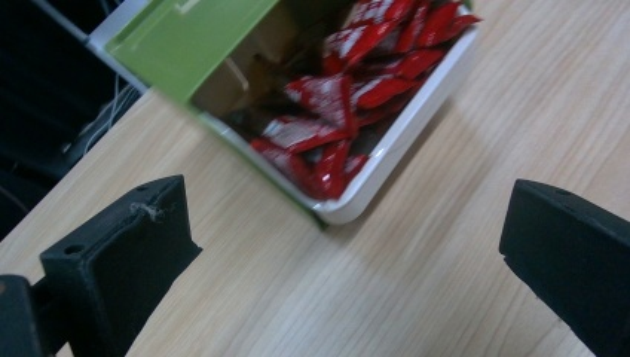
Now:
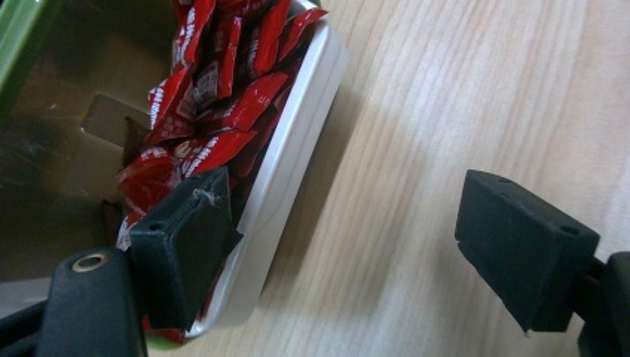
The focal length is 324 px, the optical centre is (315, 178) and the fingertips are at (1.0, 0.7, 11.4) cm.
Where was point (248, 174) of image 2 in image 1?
[397, 111]
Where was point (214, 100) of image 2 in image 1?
[384, 53]
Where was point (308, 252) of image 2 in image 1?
[384, 199]
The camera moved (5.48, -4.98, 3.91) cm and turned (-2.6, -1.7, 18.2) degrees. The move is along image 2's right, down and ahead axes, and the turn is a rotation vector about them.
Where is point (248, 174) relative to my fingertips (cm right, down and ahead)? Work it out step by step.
In image 1: (397, 111)
Lens distortion: small
Corrected for the turn = (397, 111) rotated by (2.6, 1.7, -18.2) degrees = (380, 71)
Shift in x = 380 - 248 = 132 px
Pixels from centre = 380 - 315 = 65 px
Depth = (focal length * move right - pixels from centre * move ahead) / shift = (324 * 5.48 - 65 * 3.91) / 132 = (1775.52 - 254.15) / 132 = 1521.37 / 132 = 11.5 cm
Right of the camera = (x - centre x) * depth / focal length = (248 - 315) * 11.5 / 324 = -2.4 cm
Down from the camera = (y - centre y) * depth / focal length = (174 - 178) * 11.5 / 324 = -0.1 cm
Offset = (right, down, depth) - fingertips = (-2.4, -0.1, 11.5) - (1.0, 0.7, 11.4) = (-3.4, -0.8, 0.1) cm
Would the fingertips close on that exact spot? maybe
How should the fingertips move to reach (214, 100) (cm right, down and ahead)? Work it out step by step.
In image 1: (384, 53)
Lens distortion: small
Corrected for the turn = (384, 53) rotated by (2.6, 1.7, -18.2) degrees = (349, 18)
Shift in x = 349 - 214 = 135 px
Pixels from centre = 349 - 315 = 34 px
Depth = (focal length * move right - pixels from centre * move ahead) / shift = (324 * 5.48 - 34 * 3.91) / 135 = (1775.52 - 132.94) / 135 = 1642.58 / 135 = 12.2 cm
Right of the camera = (x - centre x) * depth / focal length = (214 - 315) * 12.2 / 324 = -3.8 cm
Down from the camera = (y - centre y) * depth / focal length = (100 - 178) * 12.2 / 324 = -2.9 cm
Offset = (right, down, depth) - fingertips = (-3.8, -2.9, 12.2) - (1.0, 0.7, 11.4) = (-4.8, -3.6, 0.8) cm
Would the fingertips close on that exact spot? no
